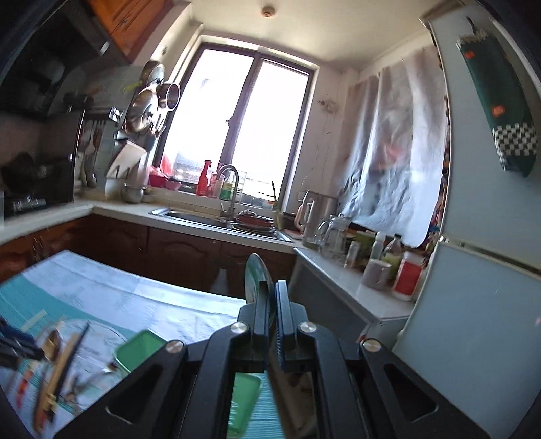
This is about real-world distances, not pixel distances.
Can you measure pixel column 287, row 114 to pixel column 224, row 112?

52.0 cm

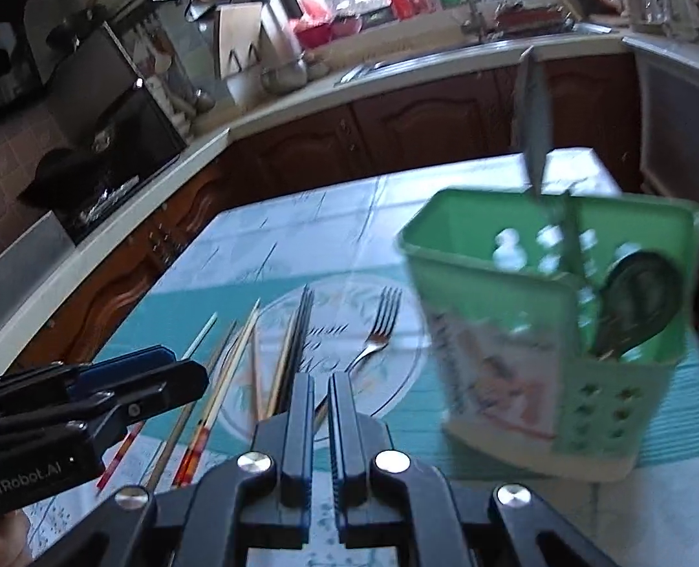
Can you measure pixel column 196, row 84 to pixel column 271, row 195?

47.1 cm

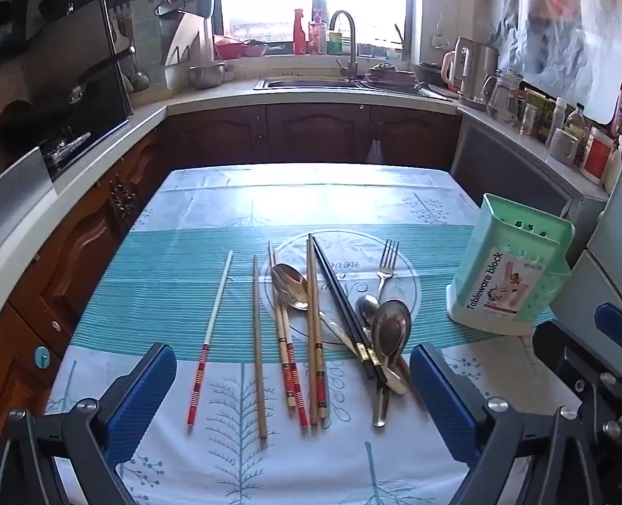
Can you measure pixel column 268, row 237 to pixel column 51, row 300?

40.3 cm

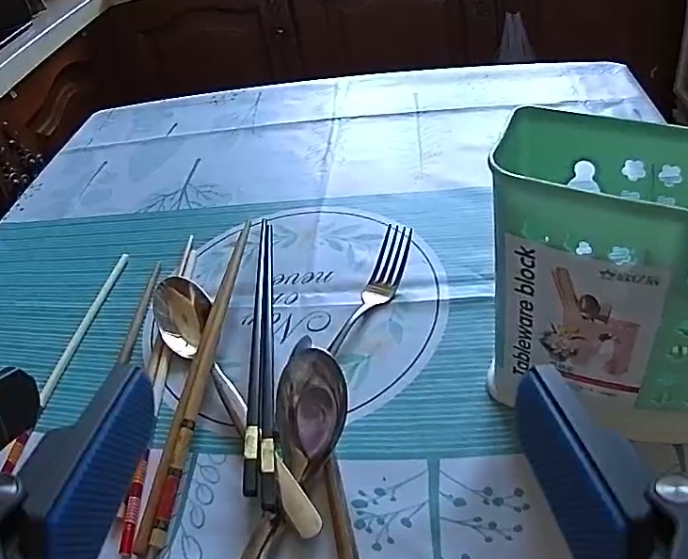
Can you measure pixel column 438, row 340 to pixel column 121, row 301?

23.2 cm

